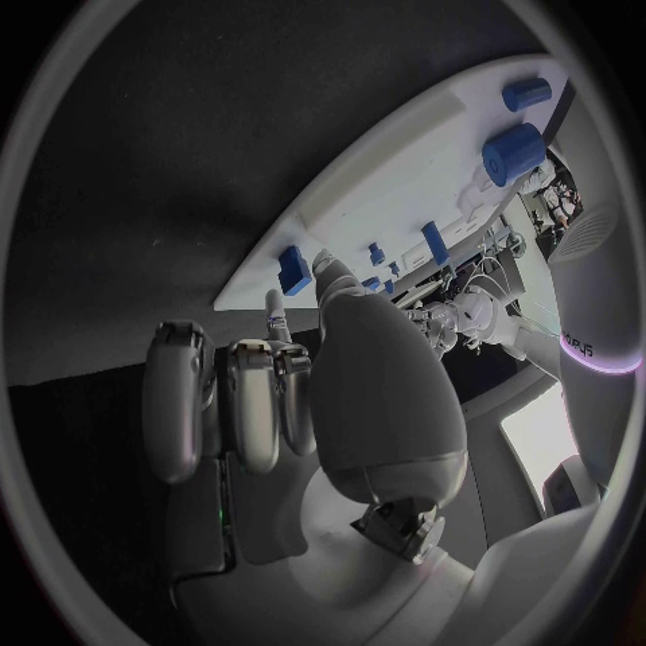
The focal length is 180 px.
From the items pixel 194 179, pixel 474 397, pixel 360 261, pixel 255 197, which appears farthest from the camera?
pixel 474 397

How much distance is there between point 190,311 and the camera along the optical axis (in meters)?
0.148

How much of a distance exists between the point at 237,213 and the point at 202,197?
0.023 meters

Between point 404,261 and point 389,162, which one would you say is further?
point 404,261

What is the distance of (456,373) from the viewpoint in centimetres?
219.8

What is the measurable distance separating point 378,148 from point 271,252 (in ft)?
0.295

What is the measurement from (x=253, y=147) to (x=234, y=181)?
0.057ft

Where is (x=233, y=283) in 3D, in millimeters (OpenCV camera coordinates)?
(-70, -25, 139)

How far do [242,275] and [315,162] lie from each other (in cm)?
8.7

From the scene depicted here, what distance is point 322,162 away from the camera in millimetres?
86

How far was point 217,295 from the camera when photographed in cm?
15.1

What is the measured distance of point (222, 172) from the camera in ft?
0.219

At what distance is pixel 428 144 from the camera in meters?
0.067

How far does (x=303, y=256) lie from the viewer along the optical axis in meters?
0.149

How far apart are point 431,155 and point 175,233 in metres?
0.148

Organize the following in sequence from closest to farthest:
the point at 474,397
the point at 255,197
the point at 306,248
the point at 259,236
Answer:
the point at 255,197, the point at 259,236, the point at 306,248, the point at 474,397

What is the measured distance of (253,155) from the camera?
2.65 inches

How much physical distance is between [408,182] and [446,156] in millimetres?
31

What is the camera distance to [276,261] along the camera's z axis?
0.141m

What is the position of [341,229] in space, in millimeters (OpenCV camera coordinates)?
(15, -48, 112)

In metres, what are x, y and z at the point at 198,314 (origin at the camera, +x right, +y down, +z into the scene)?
(-0.120, -0.006, 0.159)

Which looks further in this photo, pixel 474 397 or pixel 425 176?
pixel 474 397

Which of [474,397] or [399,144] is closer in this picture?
[399,144]
